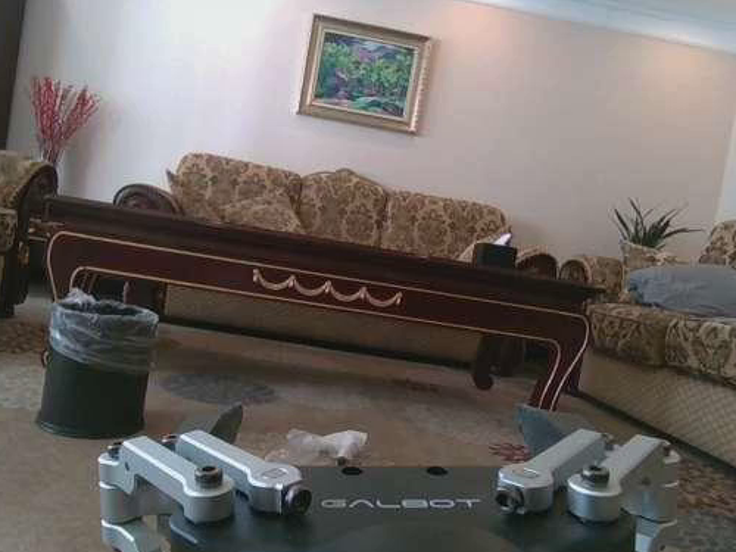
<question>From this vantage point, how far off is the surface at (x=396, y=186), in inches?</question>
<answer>151.6 inches</answer>
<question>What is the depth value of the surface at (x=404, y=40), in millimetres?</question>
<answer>3805 millimetres</answer>
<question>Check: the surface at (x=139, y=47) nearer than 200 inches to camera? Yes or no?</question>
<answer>yes</answer>
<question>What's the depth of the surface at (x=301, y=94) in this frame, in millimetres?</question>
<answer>3768 millimetres</answer>
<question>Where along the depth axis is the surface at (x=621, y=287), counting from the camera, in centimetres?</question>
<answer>260.0 centimetres</answer>
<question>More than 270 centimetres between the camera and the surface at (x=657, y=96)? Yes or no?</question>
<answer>yes</answer>
